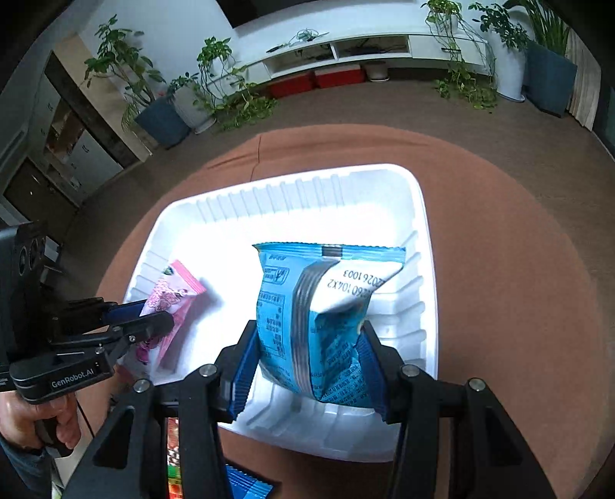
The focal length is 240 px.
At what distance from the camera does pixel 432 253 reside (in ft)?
0.46

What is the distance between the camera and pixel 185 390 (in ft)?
0.20

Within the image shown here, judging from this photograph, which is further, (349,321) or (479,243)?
(479,243)

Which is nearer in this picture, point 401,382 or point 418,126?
point 401,382

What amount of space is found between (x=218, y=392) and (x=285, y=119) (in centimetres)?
159.6

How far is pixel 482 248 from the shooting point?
130mm

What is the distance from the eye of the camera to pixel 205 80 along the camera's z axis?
131.7 centimetres

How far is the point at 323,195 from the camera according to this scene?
0.624 feet

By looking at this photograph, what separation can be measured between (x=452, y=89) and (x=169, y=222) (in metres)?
1.75

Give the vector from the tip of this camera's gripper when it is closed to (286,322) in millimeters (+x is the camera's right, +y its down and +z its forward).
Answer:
(-10, -14, -36)

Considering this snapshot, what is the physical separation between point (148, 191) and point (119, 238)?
0.47m

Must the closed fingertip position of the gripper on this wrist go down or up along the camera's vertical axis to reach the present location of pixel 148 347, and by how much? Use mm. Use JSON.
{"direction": "down", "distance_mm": 33}

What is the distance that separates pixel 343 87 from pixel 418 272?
1802 mm

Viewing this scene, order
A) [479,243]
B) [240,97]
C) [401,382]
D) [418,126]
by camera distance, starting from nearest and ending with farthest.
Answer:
[401,382] < [479,243] < [418,126] < [240,97]

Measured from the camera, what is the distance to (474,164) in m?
0.16

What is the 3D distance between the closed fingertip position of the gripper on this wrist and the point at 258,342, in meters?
0.04

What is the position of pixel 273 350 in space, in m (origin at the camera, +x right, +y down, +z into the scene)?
(-0.016, 0.037, 0.099)

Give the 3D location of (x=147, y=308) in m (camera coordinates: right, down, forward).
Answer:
(-0.138, 0.037, 0.166)

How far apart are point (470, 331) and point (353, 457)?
0.317 feet

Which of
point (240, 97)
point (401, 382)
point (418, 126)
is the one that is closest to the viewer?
point (401, 382)

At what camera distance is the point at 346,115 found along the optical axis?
113.8 centimetres

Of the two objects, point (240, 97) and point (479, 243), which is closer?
point (479, 243)

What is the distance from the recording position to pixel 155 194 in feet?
4.94

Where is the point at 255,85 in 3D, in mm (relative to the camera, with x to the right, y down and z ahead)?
(-385, -1306, 1308)

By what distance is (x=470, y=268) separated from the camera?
0.13 metres

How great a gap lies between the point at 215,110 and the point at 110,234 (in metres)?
1.48

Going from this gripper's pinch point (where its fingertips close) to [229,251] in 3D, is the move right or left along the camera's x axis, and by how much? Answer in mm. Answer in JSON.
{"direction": "left", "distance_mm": 79}
